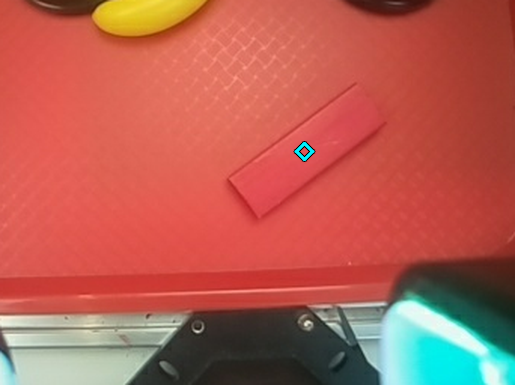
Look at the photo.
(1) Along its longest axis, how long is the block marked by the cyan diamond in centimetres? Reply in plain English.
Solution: I'd put the block marked by the cyan diamond at 9.3 centimetres.
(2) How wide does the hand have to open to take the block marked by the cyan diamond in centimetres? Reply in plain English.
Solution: That'd be about 2.8 centimetres.
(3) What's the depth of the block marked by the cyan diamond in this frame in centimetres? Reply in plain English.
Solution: That's 28.0 centimetres.
